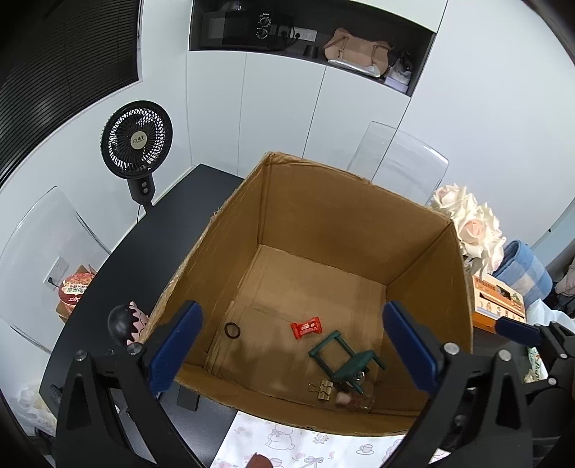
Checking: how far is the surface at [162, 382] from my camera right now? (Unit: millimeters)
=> ~63 mm
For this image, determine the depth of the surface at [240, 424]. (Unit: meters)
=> ~0.243 m
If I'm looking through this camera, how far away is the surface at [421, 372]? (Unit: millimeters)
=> ~66 mm
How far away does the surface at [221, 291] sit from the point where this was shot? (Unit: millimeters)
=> ~310 mm
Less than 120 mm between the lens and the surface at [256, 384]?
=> nope
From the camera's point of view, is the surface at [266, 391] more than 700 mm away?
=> nope
